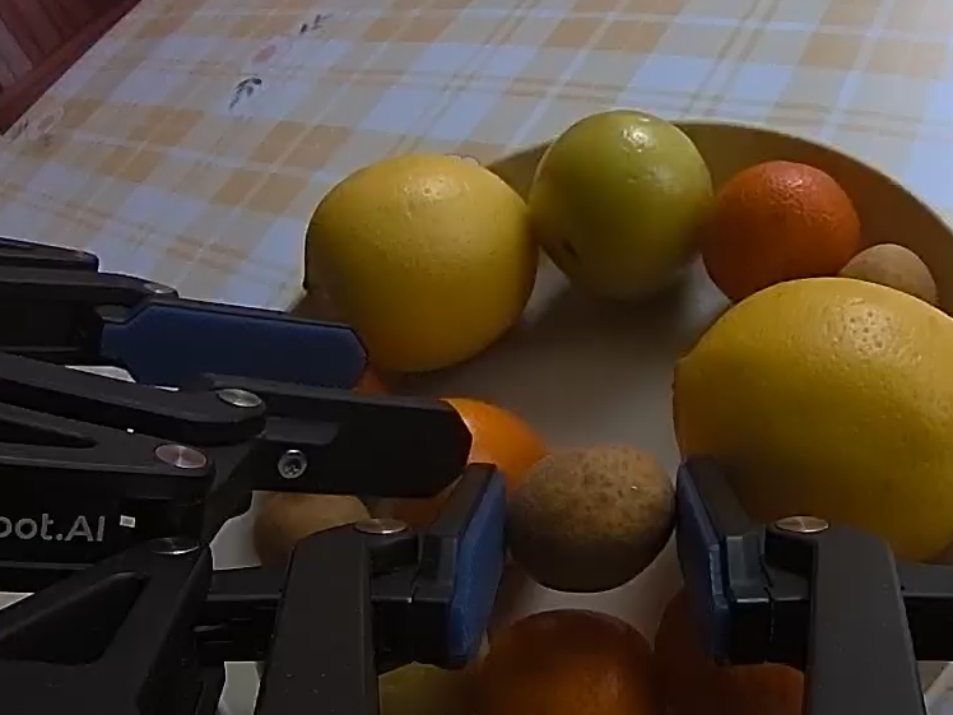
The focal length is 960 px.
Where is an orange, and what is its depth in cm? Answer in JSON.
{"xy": [780, 223], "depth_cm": 21.5}
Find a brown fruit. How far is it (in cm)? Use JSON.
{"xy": [589, 516], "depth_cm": 13.7}
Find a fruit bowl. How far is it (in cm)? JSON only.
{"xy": [582, 367], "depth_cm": 24.2}
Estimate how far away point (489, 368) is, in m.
0.251
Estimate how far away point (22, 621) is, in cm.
6.9
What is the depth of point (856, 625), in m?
0.078
